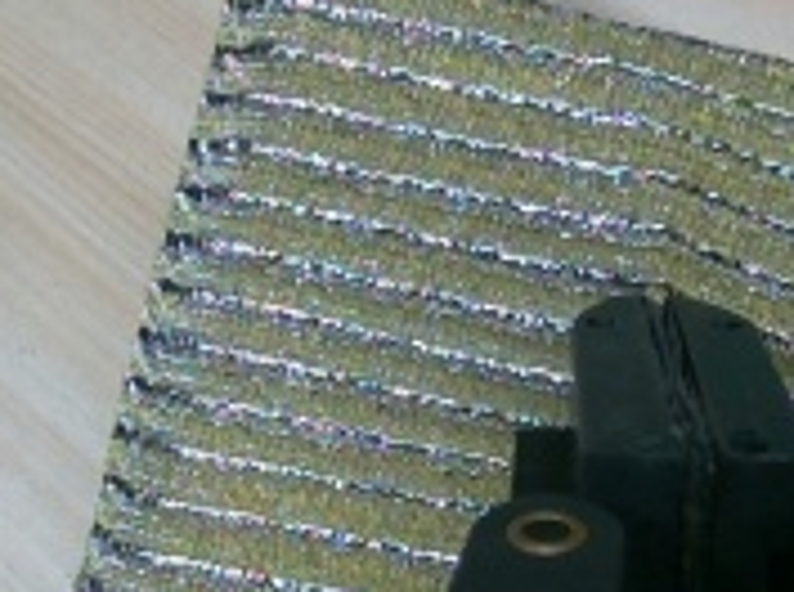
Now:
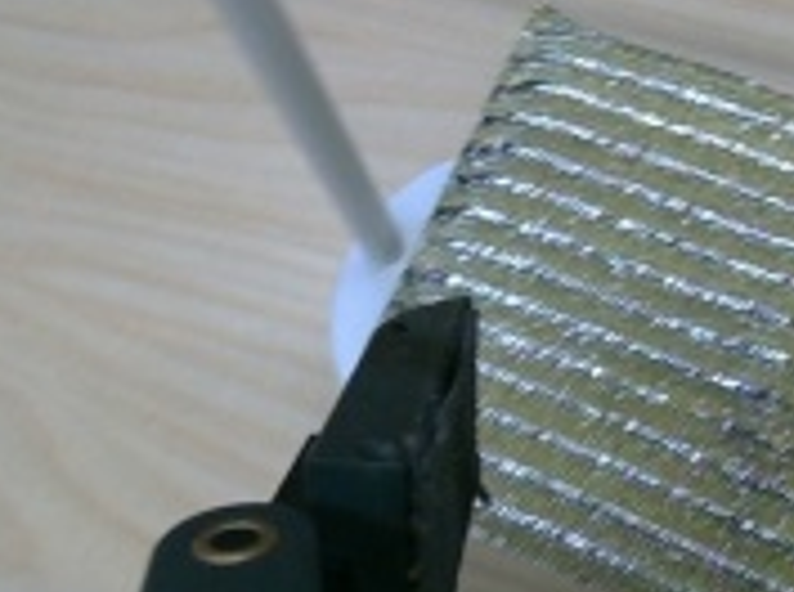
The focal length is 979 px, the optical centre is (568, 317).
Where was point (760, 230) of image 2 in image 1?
moved
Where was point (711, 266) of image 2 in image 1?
moved
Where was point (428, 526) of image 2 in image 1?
on the gripper
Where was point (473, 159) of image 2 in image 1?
moved
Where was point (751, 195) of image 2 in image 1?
moved
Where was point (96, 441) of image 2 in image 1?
out of view
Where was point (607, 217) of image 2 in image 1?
moved
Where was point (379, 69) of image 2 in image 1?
out of view
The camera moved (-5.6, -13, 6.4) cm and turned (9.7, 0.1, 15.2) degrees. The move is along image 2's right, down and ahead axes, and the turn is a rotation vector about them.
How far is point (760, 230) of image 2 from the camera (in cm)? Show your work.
Match in image 1: it moved, so can't triangulate
Depth by eye ≈ 15.8 cm
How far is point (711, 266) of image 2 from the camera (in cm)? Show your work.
Match in image 1: it moved, so can't triangulate
Depth by eye ≈ 15.7 cm
